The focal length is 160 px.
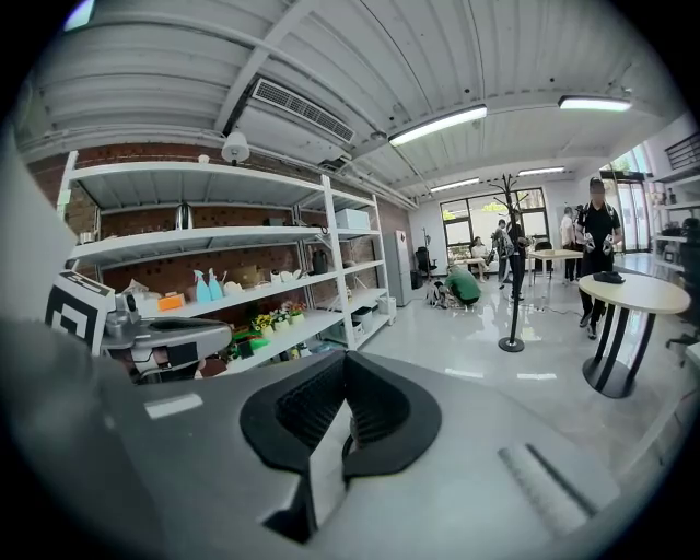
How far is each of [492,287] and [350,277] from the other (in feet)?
11.02

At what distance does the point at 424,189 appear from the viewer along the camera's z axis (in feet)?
13.80

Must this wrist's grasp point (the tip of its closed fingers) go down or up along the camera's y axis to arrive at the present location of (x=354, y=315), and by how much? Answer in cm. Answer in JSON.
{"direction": "down", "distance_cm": 42.0}

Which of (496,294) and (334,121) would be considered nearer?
(334,121)

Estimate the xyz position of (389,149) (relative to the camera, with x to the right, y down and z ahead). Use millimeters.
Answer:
(711, -2070, 2311)

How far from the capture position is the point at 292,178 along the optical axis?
1169 millimetres

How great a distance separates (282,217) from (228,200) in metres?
0.63

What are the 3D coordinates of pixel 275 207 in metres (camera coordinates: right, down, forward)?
(-0.782, -0.727, 1.642)

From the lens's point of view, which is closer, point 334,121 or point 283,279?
point 283,279

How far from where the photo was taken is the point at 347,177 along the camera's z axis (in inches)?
94.54

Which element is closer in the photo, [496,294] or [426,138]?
[426,138]

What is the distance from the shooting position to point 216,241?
957 millimetres

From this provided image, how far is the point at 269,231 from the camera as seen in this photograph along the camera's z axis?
3.329 ft

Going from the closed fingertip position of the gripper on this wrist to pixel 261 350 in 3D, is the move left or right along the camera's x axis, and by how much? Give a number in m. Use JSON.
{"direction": "left", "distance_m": 0.563}

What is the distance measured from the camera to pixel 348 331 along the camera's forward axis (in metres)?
1.58

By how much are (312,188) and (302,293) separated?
116.4 cm

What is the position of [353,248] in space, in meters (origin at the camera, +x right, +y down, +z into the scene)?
(0.109, -0.409, 2.642)

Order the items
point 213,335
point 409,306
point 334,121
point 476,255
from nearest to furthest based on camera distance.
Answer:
point 213,335, point 334,121, point 409,306, point 476,255

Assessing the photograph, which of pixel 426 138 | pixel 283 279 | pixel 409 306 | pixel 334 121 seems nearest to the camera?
pixel 283 279

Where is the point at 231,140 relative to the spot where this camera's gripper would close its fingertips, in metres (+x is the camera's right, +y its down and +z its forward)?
(-0.800, -0.986, 0.711)

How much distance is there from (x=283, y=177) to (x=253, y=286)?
0.87 meters

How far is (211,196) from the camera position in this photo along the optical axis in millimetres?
1053

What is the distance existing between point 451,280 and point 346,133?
8.546 feet

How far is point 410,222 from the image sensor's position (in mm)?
5125

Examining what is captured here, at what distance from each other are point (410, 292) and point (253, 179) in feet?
10.46

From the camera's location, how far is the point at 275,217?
1686 mm

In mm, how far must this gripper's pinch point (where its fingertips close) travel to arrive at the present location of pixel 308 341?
1957
